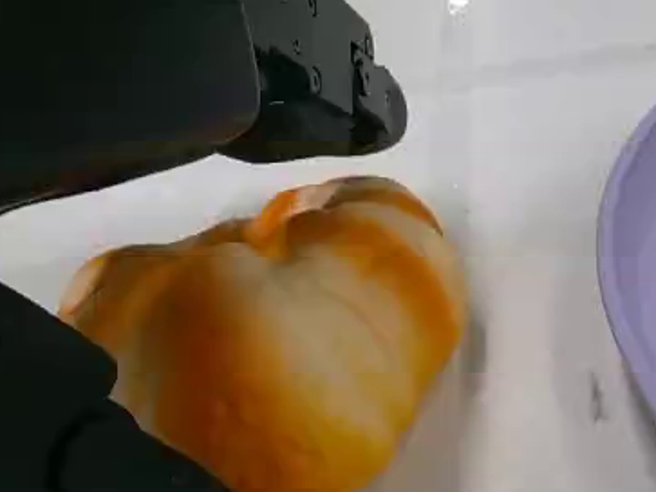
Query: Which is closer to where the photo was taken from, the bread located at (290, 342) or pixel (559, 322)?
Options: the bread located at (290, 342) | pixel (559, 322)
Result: the bread located at (290, 342)
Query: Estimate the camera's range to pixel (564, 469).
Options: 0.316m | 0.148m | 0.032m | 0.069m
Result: 0.148m
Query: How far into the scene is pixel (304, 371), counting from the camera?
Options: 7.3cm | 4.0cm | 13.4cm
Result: 13.4cm
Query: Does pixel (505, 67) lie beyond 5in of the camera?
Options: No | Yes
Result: Yes
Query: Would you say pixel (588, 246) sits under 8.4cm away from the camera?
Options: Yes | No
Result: No
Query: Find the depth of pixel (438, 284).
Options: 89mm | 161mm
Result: 161mm
